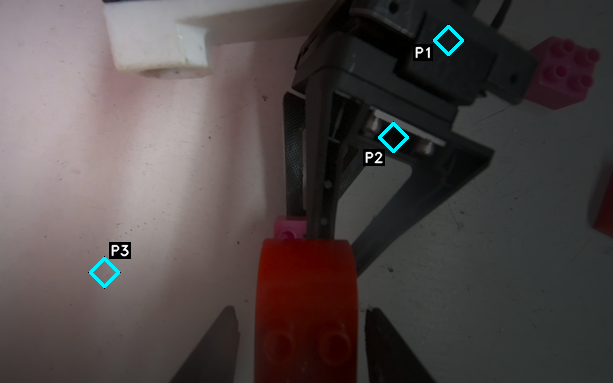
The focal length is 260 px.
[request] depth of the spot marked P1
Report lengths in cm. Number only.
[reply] 7.4
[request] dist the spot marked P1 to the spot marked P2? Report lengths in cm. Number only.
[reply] 3.2
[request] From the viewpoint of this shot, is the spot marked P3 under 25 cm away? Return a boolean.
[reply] true
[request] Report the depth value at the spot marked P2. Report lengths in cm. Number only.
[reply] 9.4
